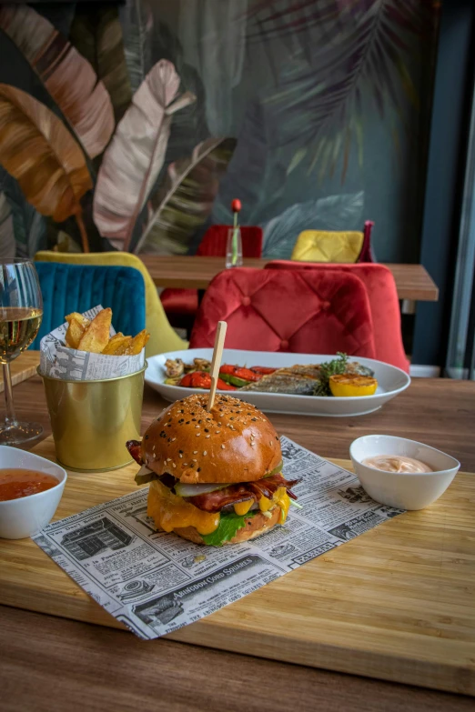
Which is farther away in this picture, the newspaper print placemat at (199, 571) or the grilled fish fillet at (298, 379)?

the grilled fish fillet

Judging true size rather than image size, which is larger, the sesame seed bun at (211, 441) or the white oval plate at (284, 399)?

the white oval plate

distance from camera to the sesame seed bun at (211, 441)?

77.6 cm

